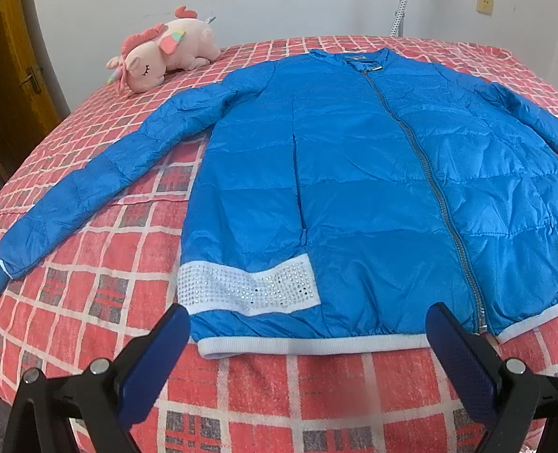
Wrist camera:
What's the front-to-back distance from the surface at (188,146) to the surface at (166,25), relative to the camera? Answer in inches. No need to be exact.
8 inches
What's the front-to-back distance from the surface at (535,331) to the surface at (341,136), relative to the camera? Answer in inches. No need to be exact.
6 inches
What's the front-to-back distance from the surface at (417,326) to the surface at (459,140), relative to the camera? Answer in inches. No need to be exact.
4 inches
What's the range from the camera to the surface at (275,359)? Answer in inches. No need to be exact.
7 inches
